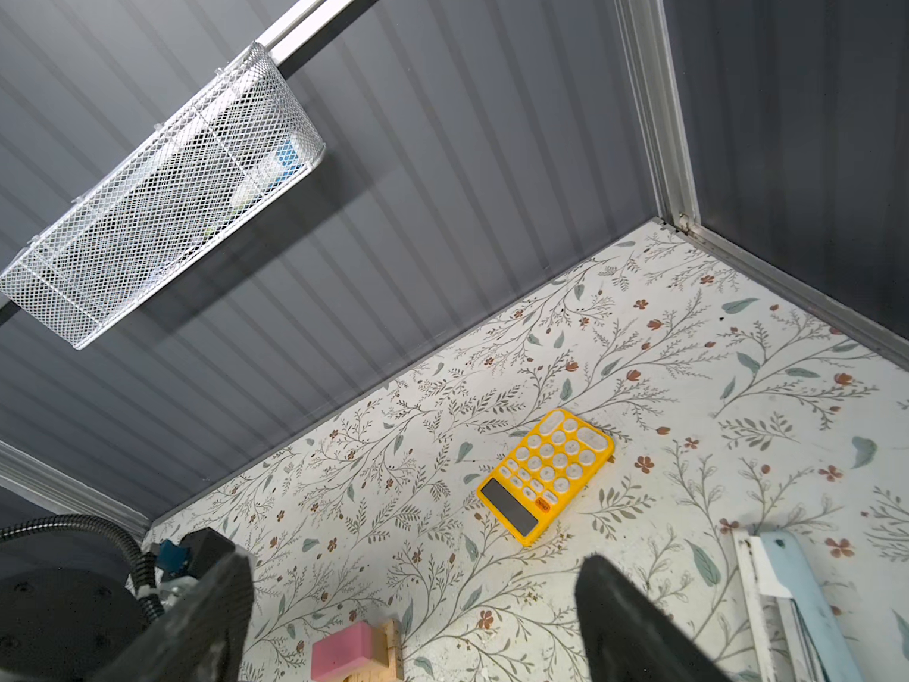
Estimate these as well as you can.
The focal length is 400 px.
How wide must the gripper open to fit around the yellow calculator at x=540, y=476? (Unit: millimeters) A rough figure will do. 81 millimeters.
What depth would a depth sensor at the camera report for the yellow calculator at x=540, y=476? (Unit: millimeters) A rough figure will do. 430 millimeters.
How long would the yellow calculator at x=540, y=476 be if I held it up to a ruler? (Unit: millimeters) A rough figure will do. 140 millimeters.
